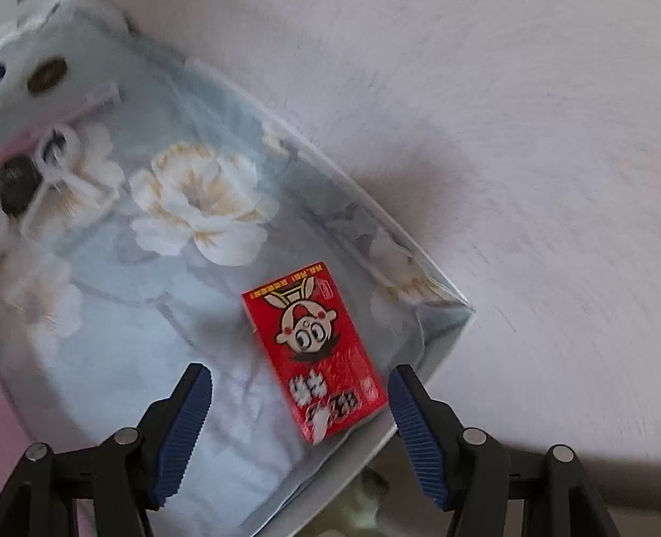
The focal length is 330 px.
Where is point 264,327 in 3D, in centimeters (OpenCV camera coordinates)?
(-3.1, 2.8, 15.3)

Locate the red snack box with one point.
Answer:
[317,355]

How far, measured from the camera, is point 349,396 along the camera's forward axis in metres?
0.156

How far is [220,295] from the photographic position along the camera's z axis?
0.180m

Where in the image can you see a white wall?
(459, 82)

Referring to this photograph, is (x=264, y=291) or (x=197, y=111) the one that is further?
(x=197, y=111)

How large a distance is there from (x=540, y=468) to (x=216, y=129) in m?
0.260

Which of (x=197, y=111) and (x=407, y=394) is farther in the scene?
(x=197, y=111)

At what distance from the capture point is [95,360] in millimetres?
147

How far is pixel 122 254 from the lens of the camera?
168 millimetres

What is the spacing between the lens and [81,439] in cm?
12.9

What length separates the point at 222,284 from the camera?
182mm

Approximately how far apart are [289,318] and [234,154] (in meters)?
0.123

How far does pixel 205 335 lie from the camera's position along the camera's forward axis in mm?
171

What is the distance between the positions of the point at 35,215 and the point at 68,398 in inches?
4.93

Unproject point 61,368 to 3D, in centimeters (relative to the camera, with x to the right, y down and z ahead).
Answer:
(-15.4, 5.7, 13.8)

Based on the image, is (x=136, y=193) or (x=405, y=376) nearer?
(x=405, y=376)

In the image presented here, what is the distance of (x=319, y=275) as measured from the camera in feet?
0.548

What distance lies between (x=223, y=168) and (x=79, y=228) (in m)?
0.104
